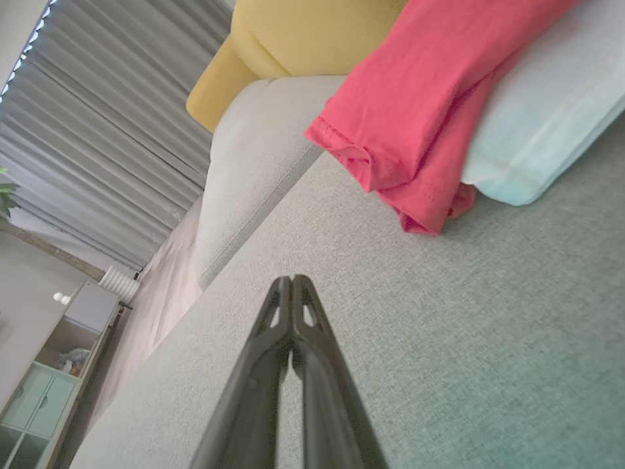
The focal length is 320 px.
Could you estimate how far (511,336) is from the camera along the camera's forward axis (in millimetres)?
130

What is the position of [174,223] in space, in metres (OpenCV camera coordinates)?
(-1.662, -0.139, 3.776)

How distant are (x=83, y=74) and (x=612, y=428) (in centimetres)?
403.3

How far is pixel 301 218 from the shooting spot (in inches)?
12.48

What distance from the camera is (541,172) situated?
0.15m

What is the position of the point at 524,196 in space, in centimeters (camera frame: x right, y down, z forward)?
(9.7, -1.7, 15.5)

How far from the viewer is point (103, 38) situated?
294.0 cm

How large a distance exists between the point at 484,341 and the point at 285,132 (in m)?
0.61

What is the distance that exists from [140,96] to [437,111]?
3.77 m

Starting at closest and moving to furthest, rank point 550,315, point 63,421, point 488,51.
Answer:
point 550,315, point 488,51, point 63,421

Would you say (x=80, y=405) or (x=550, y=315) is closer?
(x=550, y=315)

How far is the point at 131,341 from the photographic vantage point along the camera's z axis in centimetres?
223.4

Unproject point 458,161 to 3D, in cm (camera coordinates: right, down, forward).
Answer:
(6.8, -3.4, 15.9)

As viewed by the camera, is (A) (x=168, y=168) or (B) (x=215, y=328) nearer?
(B) (x=215, y=328)

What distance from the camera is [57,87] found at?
2.99 m

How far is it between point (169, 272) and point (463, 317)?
2772mm

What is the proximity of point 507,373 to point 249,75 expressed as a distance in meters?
2.81

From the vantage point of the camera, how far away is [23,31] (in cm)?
273.2

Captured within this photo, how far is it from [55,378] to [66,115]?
8.442 feet

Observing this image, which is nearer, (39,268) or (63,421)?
(63,421)

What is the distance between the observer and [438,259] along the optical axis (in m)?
0.17

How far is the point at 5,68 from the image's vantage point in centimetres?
279.9

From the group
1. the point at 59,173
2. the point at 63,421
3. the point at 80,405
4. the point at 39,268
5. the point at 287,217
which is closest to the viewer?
the point at 287,217
